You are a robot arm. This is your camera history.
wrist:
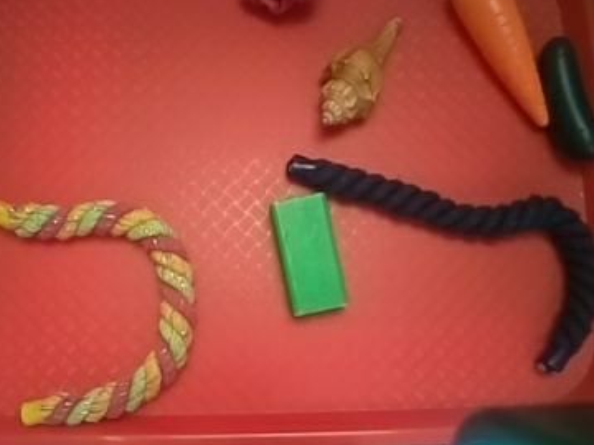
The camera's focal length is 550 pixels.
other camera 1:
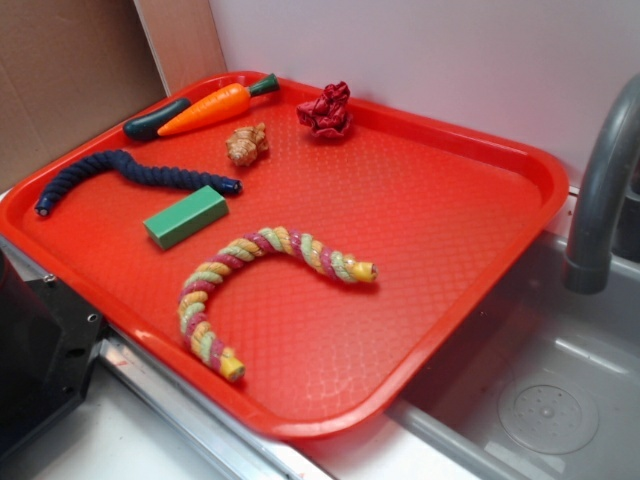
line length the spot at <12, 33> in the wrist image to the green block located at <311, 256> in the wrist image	21.5 cm
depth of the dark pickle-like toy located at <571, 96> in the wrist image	30.7 cm
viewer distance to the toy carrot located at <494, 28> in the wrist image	31.4 cm
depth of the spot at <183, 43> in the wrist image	31.8 cm
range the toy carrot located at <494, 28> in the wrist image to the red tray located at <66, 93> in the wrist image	23.8 cm
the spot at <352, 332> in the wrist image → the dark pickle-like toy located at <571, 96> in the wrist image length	17.3 cm
